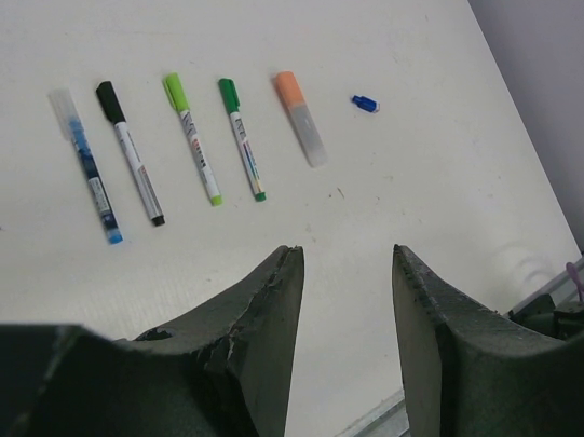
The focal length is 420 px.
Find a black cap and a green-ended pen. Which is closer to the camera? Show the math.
Black cap: pixel (106, 95), depth ≈ 37.8 cm
Green-ended pen: pixel (171, 83), depth ≈ 41.8 cm
Depths: 37.8 < 41.8
Closer: black cap
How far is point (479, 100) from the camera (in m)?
0.751
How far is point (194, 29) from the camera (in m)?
0.462
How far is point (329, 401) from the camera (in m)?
0.417
